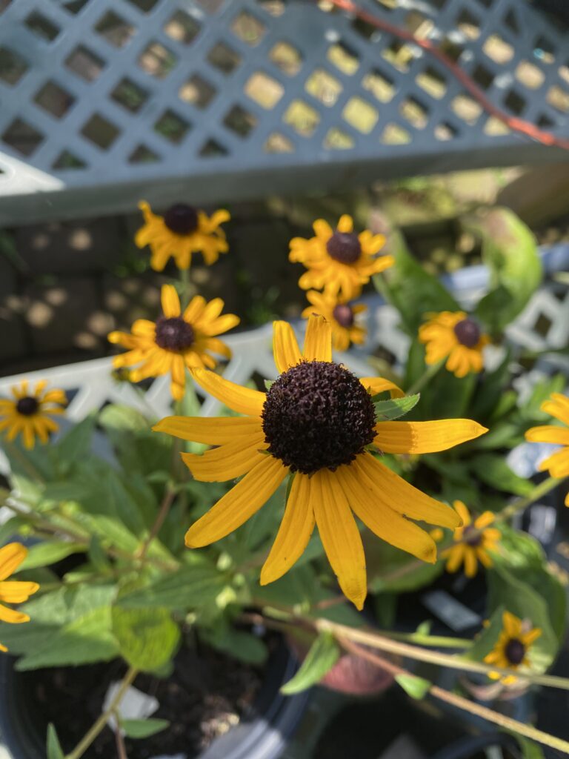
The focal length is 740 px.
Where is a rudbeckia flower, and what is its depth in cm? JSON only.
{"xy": [318, 459], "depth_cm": 18.2}
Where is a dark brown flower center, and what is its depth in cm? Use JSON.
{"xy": [318, 417], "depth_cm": 18.0}
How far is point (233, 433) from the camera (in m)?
0.190
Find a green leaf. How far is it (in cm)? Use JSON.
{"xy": [506, 267], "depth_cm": 37.2}
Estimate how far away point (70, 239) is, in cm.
47.2
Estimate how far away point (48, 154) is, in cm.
34.5
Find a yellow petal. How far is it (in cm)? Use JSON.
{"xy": [339, 536], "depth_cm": 17.9}
